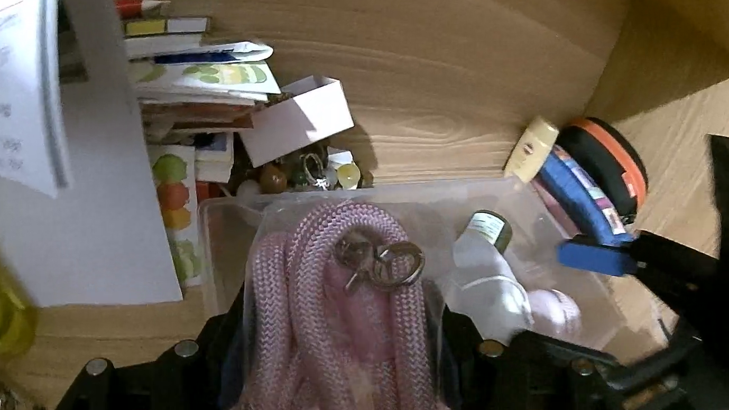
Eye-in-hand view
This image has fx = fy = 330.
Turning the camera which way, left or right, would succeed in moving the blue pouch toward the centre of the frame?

Right.

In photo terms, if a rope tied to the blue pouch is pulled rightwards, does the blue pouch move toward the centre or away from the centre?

Away from the centre.

